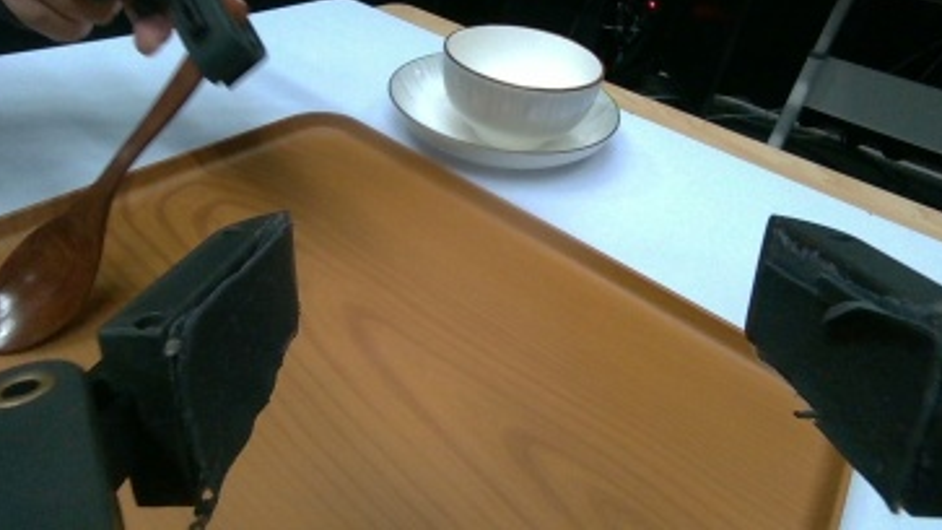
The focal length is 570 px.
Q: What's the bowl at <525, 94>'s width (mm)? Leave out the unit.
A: 103
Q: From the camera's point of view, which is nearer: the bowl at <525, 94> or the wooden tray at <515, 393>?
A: wooden tray
